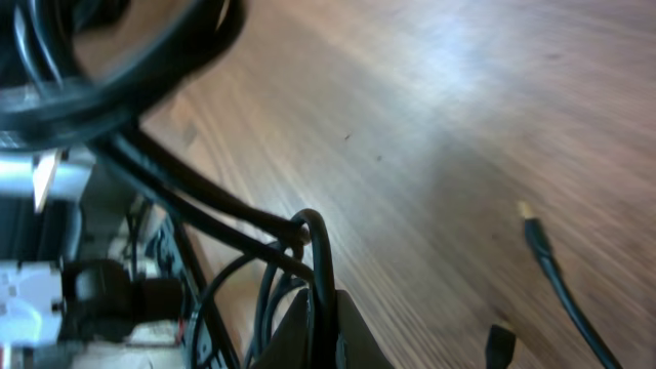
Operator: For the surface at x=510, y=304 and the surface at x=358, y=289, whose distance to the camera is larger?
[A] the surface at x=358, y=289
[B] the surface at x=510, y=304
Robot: [A] the surface at x=358, y=289
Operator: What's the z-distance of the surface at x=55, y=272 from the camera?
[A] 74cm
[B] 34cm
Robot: [B] 34cm
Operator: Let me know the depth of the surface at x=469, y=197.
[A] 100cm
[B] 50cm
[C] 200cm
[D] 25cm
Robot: [D] 25cm
